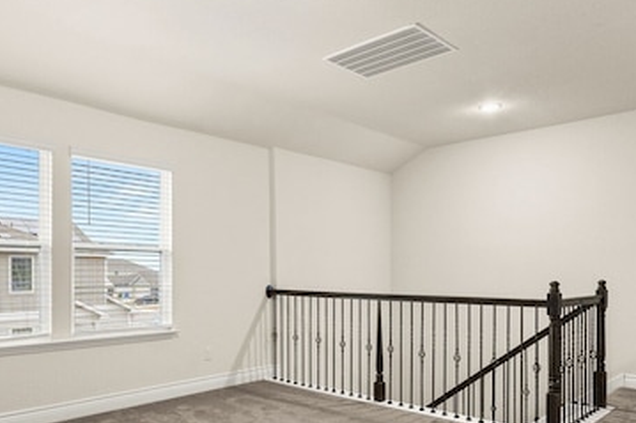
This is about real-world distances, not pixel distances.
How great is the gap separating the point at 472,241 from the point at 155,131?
3603 mm

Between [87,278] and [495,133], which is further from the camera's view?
[495,133]

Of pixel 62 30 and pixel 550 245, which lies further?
pixel 550 245

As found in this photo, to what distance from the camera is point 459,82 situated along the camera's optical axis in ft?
14.4

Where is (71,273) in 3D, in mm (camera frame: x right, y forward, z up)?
(-1894, 4102, -484)

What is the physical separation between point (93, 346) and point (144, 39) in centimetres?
232

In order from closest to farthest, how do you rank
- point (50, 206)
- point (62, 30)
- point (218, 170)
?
1. point (62, 30)
2. point (50, 206)
3. point (218, 170)

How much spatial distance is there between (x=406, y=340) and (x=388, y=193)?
1.87 metres

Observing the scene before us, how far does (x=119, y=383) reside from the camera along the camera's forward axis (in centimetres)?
428

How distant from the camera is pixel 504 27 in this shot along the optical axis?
3433mm

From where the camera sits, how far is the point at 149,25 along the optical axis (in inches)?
132

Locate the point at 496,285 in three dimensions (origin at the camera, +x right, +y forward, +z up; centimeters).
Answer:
(196, 594, -83)

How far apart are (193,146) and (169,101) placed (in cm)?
63

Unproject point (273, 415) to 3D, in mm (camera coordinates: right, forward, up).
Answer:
(-344, 4040, -1577)

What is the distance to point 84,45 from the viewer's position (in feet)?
11.9

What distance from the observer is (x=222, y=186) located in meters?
5.22

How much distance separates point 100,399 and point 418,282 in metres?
3.90

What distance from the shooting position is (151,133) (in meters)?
4.74

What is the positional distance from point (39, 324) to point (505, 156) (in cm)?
478

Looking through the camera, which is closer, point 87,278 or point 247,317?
point 87,278

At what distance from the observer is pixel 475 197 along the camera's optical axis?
6.16 meters

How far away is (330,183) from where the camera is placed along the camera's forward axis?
6272 millimetres

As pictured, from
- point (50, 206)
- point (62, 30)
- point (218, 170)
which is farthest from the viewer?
point (218, 170)
